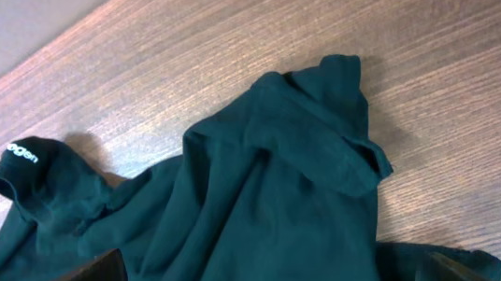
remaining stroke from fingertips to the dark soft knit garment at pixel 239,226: 5.1 inches.
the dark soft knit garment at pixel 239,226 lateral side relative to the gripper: Left.
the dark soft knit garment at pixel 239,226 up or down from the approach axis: Down.
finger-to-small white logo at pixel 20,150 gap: 12.2 inches.
